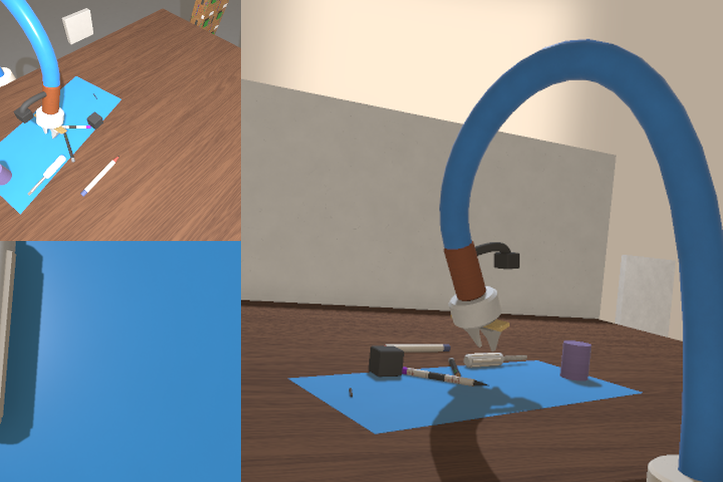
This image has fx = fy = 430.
### What's the distance between the surface at (91, 295) and the surface at (224, 425)? No need to be exact.
3 in

### Tell me how far it is between the surface at (80, 354) and the surface at (104, 471). No need to be exact.
2 in

### So how far is the surface at (60, 473) from the surface at (111, 247)? No need to be exact.
3 in

### Estimate the distance from the camera to the surface at (91, 295). No need to be exact.
7 in

### Depth to the surface at (111, 247), please. No need to be exact.
7 in

### Estimate depth: the surface at (224, 425). No need to be exact.
6 in

### How far is the surface at (104, 471) from where the picture was taken? No need to be exact.
6 in

